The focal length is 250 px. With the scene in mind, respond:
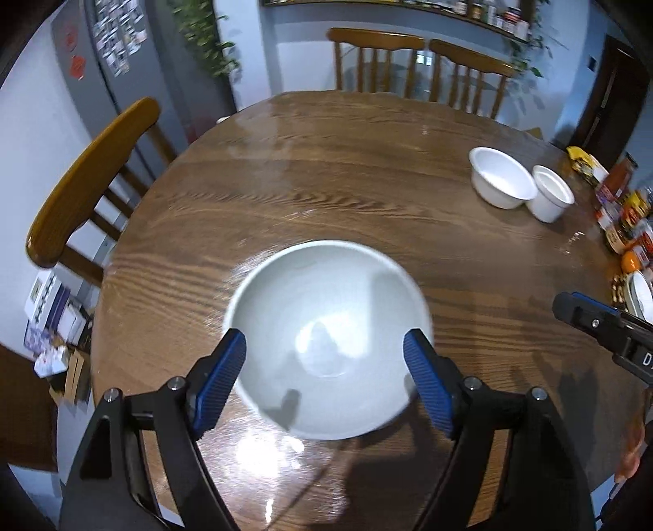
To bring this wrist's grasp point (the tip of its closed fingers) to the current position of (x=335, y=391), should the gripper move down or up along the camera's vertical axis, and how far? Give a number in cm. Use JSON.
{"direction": "down", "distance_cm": 6.2}

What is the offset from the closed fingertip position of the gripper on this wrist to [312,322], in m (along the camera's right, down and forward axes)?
(-0.014, 0.014, 0.093)

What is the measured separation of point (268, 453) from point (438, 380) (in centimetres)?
18.3

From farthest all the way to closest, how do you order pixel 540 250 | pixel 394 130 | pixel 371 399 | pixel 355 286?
pixel 394 130
pixel 540 250
pixel 355 286
pixel 371 399

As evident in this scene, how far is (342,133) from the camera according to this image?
40.6cm

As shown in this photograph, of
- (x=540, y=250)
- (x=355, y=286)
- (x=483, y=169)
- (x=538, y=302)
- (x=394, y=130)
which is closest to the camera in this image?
(x=355, y=286)

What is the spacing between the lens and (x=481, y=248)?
273mm

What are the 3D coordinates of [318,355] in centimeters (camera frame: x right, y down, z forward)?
(-0.8, 7.6, 20.7)

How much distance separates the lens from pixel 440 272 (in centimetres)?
25.8

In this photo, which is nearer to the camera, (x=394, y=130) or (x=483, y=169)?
(x=483, y=169)

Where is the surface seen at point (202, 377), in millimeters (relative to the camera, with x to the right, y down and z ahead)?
(-44, 39, 74)

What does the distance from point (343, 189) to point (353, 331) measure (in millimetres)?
198

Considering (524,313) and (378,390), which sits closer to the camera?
(378,390)

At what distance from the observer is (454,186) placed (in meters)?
0.329

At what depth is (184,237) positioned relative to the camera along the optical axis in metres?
0.297

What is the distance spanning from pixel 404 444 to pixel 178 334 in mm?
250

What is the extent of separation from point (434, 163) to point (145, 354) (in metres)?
0.487

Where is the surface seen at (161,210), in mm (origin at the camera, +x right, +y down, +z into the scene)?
(-268, -92, 330)

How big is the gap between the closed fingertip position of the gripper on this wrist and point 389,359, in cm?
7.8

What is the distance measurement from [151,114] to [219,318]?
51.6 cm

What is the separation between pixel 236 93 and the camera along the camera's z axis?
1105mm

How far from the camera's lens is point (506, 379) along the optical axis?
191mm

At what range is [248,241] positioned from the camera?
0.288 m

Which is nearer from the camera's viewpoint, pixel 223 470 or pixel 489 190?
pixel 223 470

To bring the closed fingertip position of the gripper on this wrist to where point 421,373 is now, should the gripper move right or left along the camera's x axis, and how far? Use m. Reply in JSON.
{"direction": "right", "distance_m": 0.037}

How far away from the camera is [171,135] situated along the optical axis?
91.0 cm

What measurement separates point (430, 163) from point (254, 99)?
1.252m
